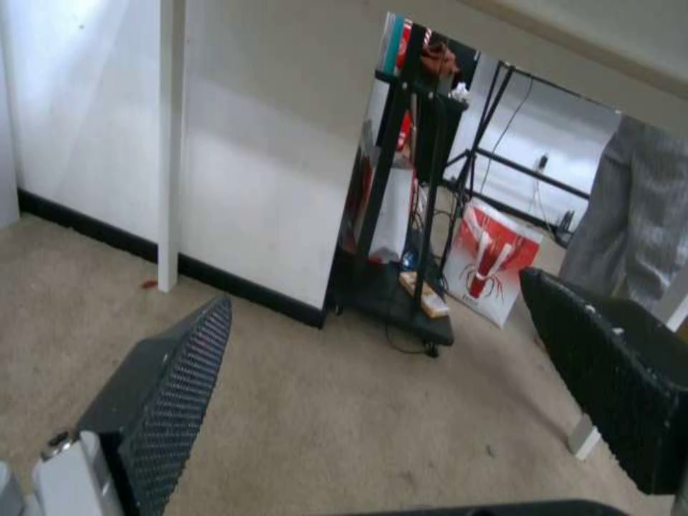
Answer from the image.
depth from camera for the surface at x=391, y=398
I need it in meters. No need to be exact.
0.90

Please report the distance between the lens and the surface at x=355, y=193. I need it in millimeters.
1188

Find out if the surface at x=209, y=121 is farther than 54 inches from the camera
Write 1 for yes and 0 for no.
0

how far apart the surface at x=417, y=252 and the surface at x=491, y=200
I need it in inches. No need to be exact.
70

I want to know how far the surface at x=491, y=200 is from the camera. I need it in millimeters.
2879

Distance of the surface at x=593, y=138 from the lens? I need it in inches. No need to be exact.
105

